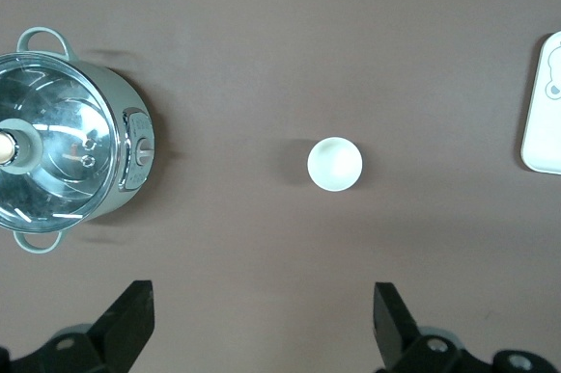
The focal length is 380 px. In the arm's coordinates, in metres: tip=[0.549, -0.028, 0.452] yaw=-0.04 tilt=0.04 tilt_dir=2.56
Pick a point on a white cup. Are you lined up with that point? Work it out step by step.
White cup: at (334, 161)
Spot straight below the gripper: (291, 180)
Offset right in the image ≈ 0.068 m
Offset up in the image ≈ 0.033 m
Image right, in the arm's axes = (cos(yaw), sin(yaw)) = (cos(-0.04), sin(-0.04)) = (0.999, -0.040)
Image up, in the arm's axes = (-sin(yaw), cos(yaw)) = (0.040, 0.999)
Move = offset right * image right + offset up * image up = 0.068 * (0.999, -0.040) + 0.033 * (0.040, 0.999) = (0.069, 0.030) m
Target = tip + move = (0.549, -0.028) + (0.069, 0.030) = (0.618, 0.002) m
Length of the move = sqrt(0.069^2 + 0.030^2) = 0.075 m
Lined up (within 0.02 m)? 0.075 >= 0.02, so no
